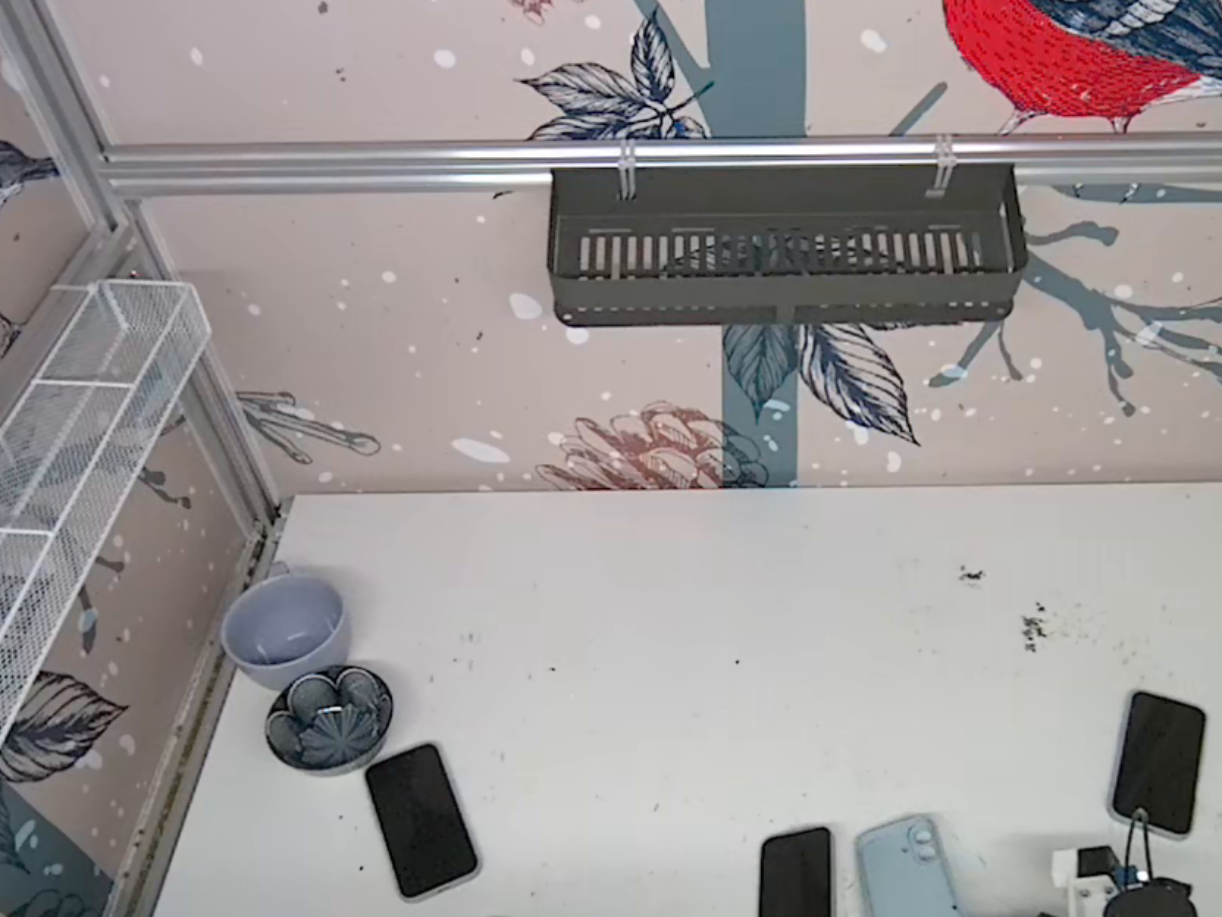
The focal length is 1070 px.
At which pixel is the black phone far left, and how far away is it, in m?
(431, 845), 0.958 m
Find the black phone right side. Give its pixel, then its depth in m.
(1168, 747), 1.035 m
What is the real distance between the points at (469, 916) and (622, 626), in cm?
34.0
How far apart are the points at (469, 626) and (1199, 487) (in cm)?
85.9
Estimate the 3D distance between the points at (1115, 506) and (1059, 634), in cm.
21.6
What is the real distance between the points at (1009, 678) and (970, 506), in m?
0.234
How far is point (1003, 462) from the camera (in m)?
1.275
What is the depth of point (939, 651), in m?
1.112
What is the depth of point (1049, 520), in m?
1.230
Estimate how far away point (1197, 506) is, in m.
1.243
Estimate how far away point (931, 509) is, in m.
1.235
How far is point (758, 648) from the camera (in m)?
1.114
